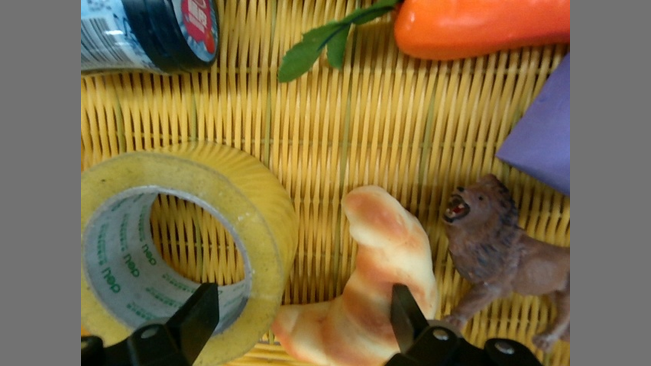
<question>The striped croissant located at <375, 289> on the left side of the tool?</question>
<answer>No</answer>
